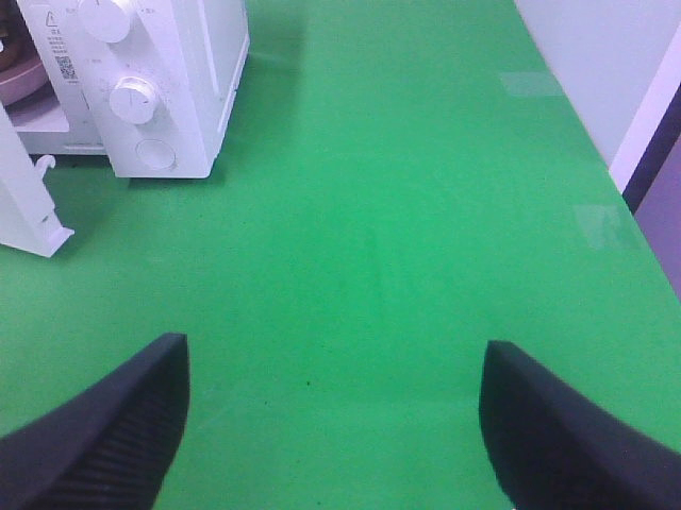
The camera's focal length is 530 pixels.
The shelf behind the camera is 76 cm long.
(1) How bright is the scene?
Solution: Brightly and fairly evenly lit
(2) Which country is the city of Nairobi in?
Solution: Kenya
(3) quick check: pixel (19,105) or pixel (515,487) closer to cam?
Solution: Out of pixel (19,105) and pixel (515,487), closest to the camera is pixel (515,487).
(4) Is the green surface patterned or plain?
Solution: It is mostly plain, with no bold pattern.
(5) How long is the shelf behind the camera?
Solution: The shelf is 76 cm long.
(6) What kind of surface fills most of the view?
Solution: A flat, plain green surface fills most of the view.
